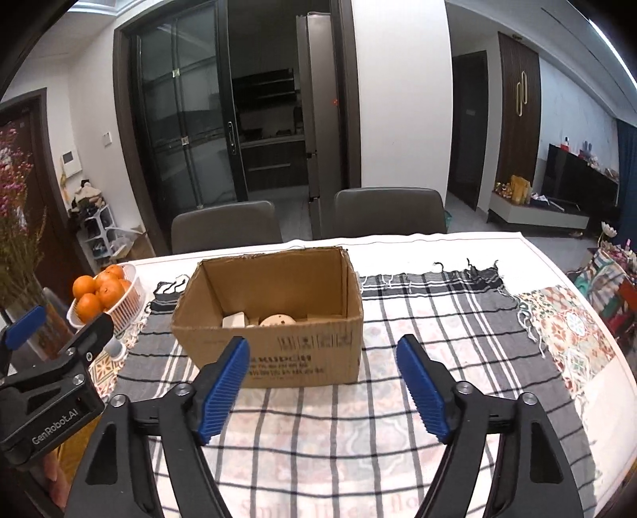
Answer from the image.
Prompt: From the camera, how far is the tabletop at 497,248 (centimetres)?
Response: 61.3

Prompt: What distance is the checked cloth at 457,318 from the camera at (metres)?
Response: 0.422

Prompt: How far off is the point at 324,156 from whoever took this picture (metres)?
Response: 1.520

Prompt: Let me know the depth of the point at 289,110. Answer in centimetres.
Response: 289.1

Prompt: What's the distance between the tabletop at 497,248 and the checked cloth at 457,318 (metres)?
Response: 0.374

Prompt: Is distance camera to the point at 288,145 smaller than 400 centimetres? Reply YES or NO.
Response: YES

